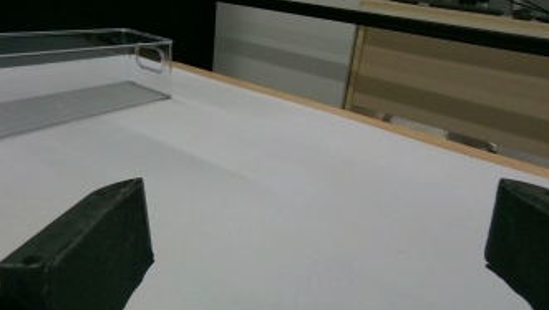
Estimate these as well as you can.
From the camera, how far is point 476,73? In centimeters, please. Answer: Approx. 127 cm.
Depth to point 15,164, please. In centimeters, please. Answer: Approx. 30 cm.
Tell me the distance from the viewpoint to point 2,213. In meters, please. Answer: Approx. 0.24 m.
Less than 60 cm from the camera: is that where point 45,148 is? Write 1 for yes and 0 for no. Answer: 1
